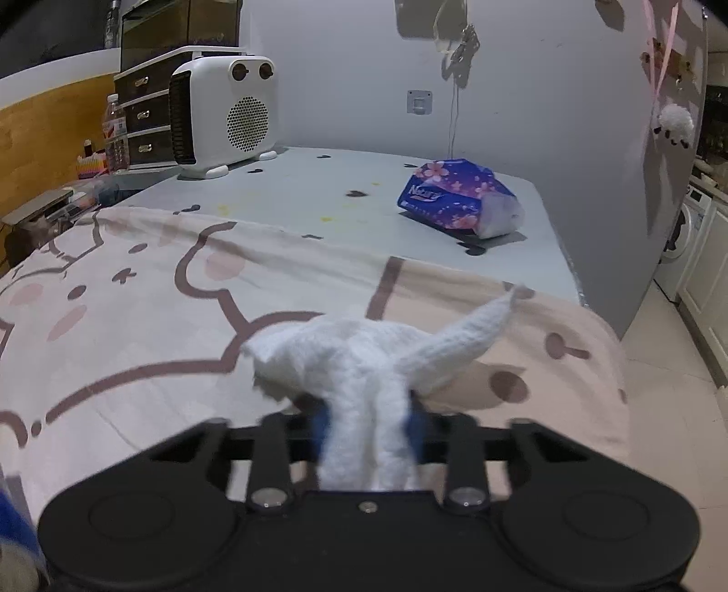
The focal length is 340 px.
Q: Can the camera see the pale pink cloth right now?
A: Yes.
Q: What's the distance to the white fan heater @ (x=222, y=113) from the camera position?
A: Around 48.6 centimetres.
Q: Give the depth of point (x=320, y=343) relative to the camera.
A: Around 13.4 centimetres.
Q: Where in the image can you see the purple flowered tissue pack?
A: (x=455, y=195)
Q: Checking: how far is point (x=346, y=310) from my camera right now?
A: Around 23.0 centimetres.
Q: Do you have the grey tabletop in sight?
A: Yes.
